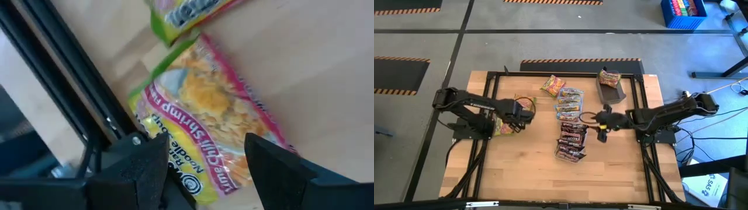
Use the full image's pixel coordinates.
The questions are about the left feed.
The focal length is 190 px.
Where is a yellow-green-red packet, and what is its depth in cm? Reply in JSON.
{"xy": [216, 117], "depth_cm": 13.9}
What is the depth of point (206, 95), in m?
0.14
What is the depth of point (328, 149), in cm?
14.9
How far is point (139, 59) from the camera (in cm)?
18.9
